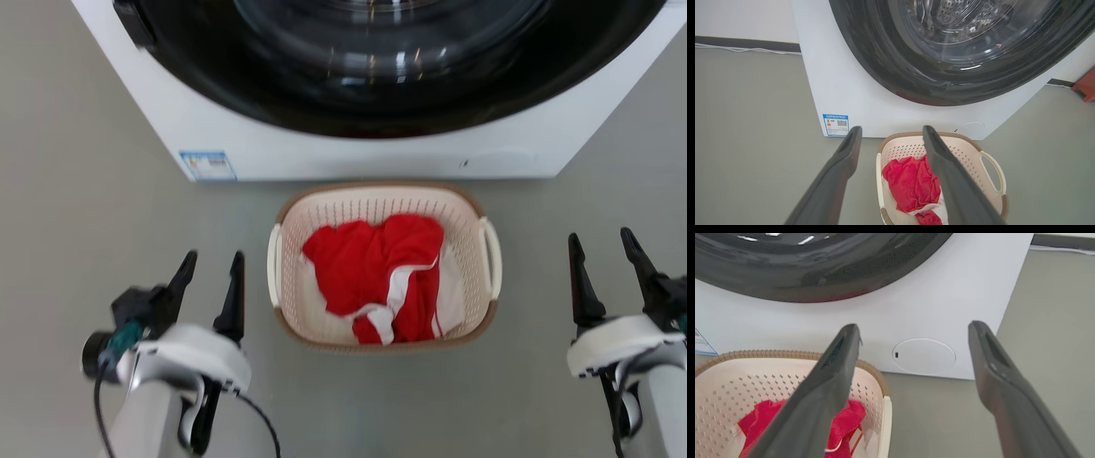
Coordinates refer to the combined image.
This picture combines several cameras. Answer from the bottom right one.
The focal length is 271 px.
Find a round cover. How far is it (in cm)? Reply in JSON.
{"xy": [923, 356], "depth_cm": 50.1}
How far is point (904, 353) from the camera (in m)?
0.497
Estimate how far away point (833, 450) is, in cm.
36.8
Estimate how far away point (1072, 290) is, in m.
0.729
